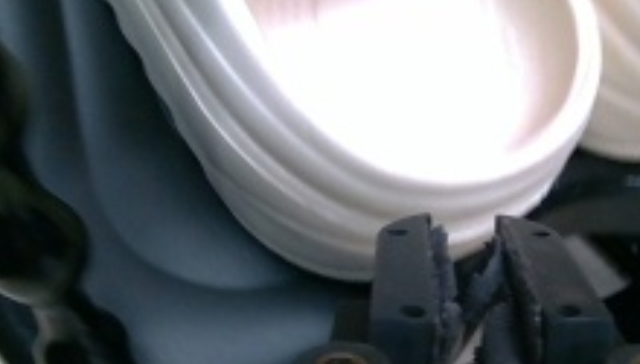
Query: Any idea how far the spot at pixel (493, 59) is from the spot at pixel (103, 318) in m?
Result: 0.103 meters.
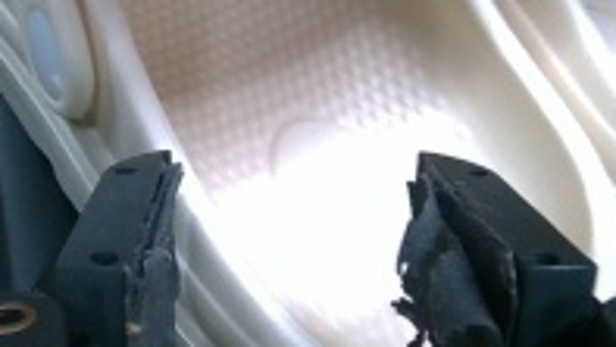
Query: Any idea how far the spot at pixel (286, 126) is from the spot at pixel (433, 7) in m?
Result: 0.043 meters.
